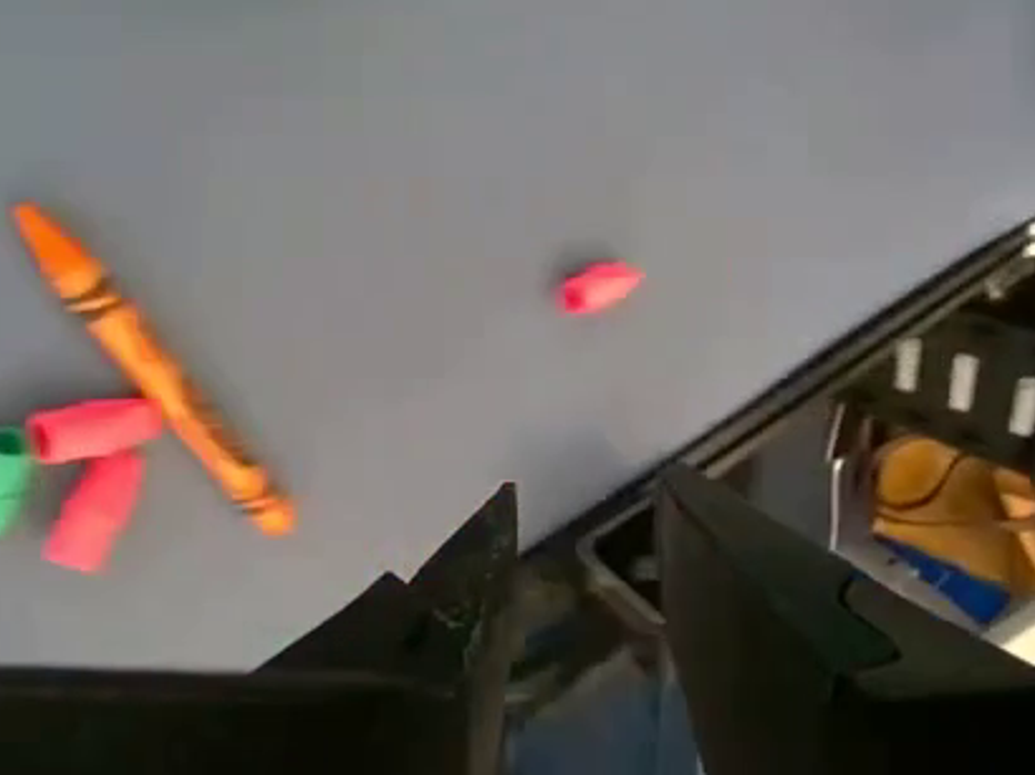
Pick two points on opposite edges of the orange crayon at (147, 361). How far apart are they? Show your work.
True size ≈ 9.3 cm
Opposite edges: (15, 204), (290, 531)
Apparent size = √((290 − 15)² + (531 − 204)²) = 427 px
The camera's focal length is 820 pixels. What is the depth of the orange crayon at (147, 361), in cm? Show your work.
Distance from the camera = focal length × true size ÷ apparent size = 820 × 9.3 ÷ 427 = 17.9 cm
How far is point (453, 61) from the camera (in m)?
0.192
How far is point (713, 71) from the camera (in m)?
0.246
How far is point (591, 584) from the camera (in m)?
0.253
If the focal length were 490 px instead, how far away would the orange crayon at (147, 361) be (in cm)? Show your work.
Distance from the camera = focal length × true size ÷ apparent size = 490 × 9.3 ÷ 427 = 10.7 cm
